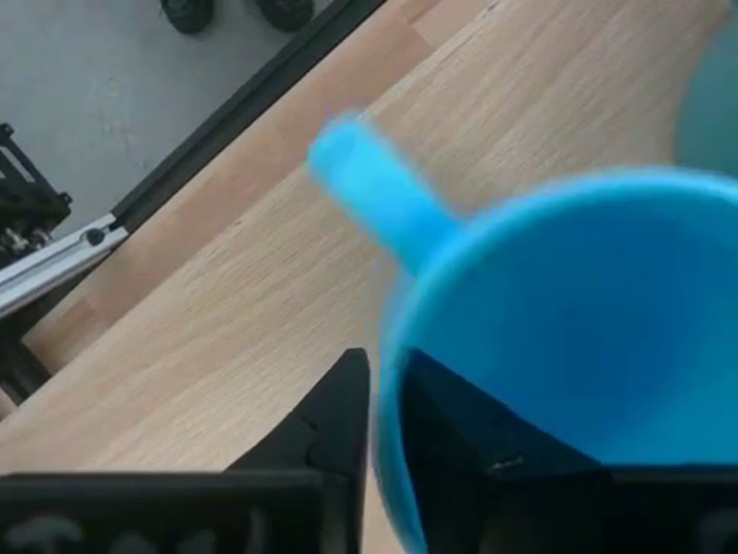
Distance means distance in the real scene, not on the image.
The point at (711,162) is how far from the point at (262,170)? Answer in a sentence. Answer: The Euclidean distance from the point at (262,170) to the point at (711,162) measures 23.3 cm.
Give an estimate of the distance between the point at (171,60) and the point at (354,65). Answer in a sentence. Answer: A straight line from the point at (171,60) to the point at (354,65) would be 94.7 cm long.
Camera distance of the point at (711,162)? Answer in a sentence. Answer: The point at (711,162) has a depth from the camera of 15.3 cm.
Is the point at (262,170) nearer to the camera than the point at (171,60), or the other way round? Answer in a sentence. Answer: Comparing how far the point at (171,60) and the point at (262,170) are from the camera, the nearer is the point at (262,170).
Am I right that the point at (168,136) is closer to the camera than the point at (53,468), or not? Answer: no
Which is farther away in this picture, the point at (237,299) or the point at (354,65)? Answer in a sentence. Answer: When the point at (237,299) and the point at (354,65) are compared by camera distance, the farther is the point at (354,65).
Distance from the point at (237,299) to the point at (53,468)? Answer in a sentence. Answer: In the real scene, the point at (53,468) and the point at (237,299) are separated by 9.9 cm, point to point.
